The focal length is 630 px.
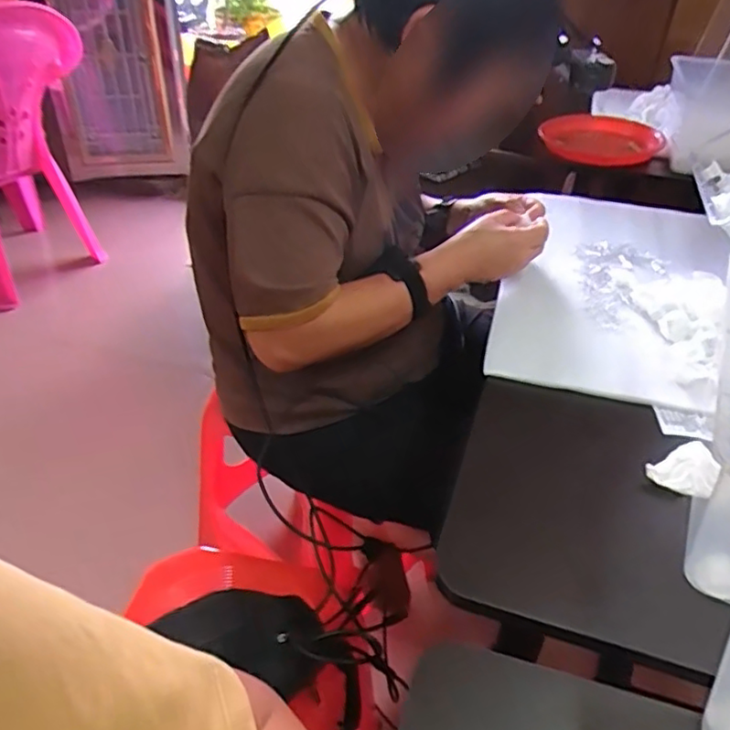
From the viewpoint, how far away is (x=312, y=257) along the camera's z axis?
2.083 ft

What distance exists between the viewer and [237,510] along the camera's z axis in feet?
4.205

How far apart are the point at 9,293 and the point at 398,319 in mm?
1612

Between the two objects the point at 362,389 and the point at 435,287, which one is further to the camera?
the point at 362,389

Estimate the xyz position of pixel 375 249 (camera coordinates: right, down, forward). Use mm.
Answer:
(13, -142, 767)

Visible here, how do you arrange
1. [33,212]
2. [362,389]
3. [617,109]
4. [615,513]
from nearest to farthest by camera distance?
[615,513] < [362,389] < [617,109] < [33,212]

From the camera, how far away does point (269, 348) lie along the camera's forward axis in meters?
0.670

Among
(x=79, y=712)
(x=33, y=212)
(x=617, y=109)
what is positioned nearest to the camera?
(x=79, y=712)

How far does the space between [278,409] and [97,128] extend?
2052mm

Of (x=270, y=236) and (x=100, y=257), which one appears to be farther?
(x=100, y=257)

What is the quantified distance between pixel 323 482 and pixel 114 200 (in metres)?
2.020

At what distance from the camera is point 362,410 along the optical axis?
81.1cm

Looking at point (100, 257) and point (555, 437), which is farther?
point (100, 257)

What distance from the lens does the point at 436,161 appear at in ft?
3.375

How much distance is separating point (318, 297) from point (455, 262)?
16.5cm

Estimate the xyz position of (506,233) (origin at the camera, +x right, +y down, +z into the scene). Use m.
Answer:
(0.162, -0.151, 0.718)

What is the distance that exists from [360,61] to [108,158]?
6.627 feet

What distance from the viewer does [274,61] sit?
66.8 cm

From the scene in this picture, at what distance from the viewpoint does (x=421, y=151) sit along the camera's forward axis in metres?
0.942

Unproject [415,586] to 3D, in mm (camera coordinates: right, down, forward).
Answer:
(101, 440, 1240)

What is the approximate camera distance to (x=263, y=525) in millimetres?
1275

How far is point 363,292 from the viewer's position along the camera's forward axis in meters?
0.681

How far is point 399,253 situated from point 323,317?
16.1 cm
